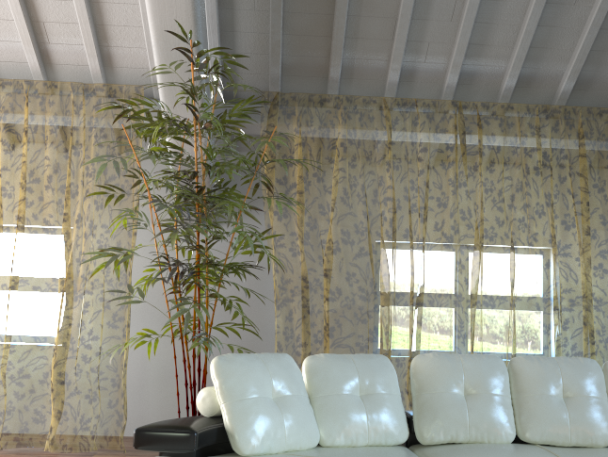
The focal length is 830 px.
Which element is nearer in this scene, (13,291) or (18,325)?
(18,325)

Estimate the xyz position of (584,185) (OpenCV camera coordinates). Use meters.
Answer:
(5.35, -0.83, 15.79)

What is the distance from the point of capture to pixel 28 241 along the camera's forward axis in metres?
13.5

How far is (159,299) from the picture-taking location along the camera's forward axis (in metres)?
6.71

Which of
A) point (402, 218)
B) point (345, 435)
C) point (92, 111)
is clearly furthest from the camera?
point (92, 111)

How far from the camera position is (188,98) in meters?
5.22

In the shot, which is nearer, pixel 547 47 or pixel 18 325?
pixel 547 47

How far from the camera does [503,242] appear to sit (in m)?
11.1

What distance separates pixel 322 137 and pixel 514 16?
6.41 m

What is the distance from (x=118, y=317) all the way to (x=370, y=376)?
9608 millimetres

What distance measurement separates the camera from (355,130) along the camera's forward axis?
39.5 ft

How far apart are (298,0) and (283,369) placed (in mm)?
2769

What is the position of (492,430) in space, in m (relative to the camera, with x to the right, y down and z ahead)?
(0.87, 0.93, 3.85)

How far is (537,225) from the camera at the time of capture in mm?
11241

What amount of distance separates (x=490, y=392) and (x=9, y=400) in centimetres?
1065

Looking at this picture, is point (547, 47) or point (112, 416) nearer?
point (547, 47)

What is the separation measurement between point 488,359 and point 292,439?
1.10m

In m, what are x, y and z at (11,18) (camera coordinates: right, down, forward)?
(-1.98, -1.42, 5.67)

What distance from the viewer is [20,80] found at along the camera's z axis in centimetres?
1359

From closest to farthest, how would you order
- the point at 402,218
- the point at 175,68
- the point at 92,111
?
the point at 175,68 → the point at 402,218 → the point at 92,111

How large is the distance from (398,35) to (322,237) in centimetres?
664

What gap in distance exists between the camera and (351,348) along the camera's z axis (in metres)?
11.5

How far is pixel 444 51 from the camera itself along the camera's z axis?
583 cm
